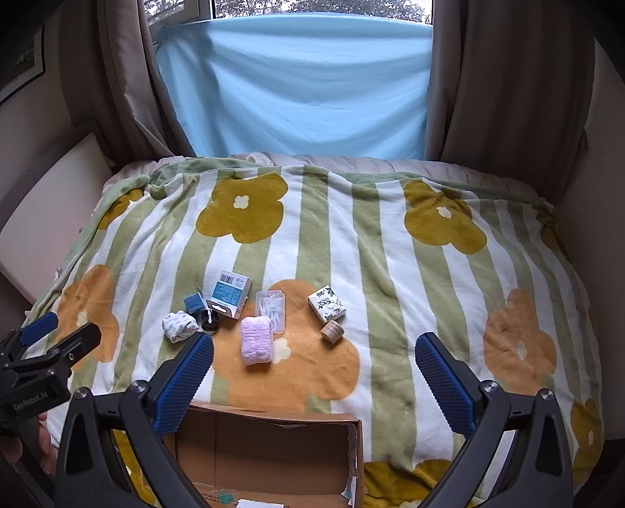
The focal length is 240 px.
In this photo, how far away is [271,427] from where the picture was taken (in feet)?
0.985

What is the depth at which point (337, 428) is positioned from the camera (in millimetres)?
295

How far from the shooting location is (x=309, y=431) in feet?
0.964

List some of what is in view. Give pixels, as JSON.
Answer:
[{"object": "pink folded towel", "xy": [256, 339]}, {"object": "clear plastic case", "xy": [270, 307]}, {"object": "open cardboard box", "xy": [270, 453]}, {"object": "blue-and-white carton", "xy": [229, 293]}, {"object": "floral box", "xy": [327, 305]}, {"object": "blue sheet", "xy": [297, 86]}]
